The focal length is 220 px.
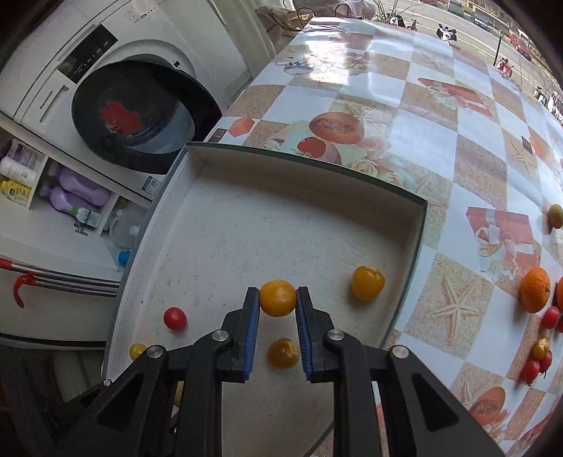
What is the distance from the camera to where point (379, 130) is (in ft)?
0.536

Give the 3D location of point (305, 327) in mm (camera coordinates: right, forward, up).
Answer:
(12, 85, -37)

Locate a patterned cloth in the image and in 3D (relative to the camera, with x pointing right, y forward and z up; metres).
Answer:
(440,140), at (0.152, 0.142, 0.092)

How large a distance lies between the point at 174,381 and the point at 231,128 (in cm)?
24.2

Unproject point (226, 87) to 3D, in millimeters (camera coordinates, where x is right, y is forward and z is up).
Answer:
(-279, 966, 857)

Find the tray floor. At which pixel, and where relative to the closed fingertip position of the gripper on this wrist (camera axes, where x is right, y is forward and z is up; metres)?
[246,228], offset (-0.025, 0.045, 0.046)

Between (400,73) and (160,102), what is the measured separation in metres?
0.511

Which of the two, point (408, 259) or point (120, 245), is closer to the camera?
point (408, 259)

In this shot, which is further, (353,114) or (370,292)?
(353,114)

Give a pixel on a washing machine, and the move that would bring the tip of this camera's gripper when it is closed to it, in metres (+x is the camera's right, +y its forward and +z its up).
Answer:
(134, 112), offset (-0.350, 0.248, 0.350)

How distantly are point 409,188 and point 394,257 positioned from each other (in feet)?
0.192

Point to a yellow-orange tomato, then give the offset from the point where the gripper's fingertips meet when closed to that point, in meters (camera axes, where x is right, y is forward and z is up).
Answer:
[278,298], offset (0.000, -0.017, 0.006)

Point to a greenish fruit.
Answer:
[556,215]

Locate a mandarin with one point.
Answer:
(535,290)

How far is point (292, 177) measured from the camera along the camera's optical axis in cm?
16.1

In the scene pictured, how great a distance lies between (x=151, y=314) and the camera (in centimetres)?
18.5

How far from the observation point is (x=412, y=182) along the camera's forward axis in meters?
0.144

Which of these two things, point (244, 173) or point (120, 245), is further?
point (120, 245)

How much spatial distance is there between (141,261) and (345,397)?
0.205 m

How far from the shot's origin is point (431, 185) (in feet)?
0.453

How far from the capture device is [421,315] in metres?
0.120

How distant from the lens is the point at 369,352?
7.0 centimetres

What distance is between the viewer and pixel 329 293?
14.3 centimetres
